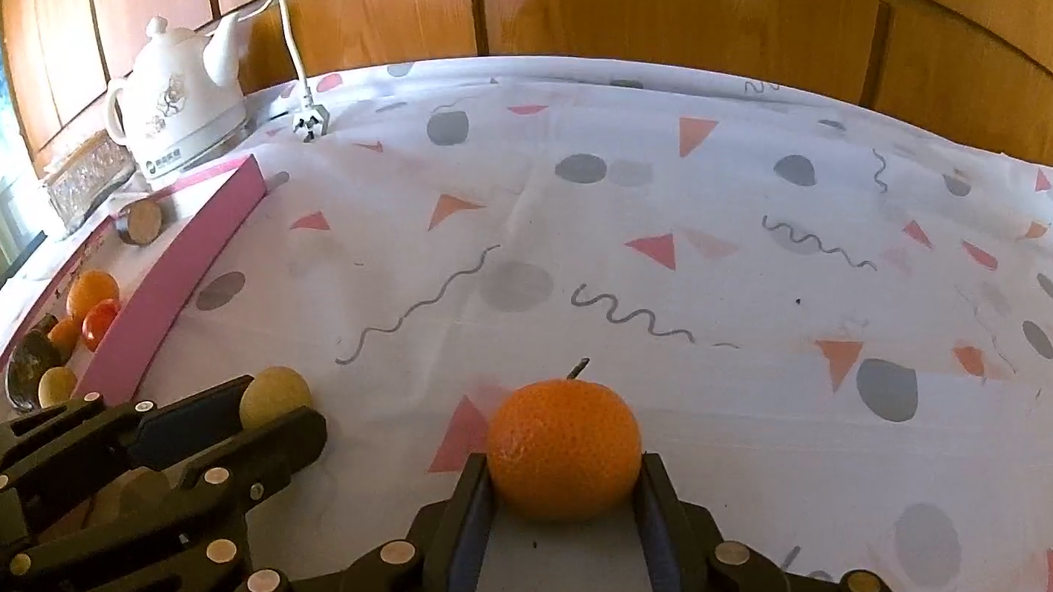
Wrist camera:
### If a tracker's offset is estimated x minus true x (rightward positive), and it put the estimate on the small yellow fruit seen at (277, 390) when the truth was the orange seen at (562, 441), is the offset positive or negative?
negative

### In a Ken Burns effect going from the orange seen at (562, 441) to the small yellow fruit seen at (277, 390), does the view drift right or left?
left

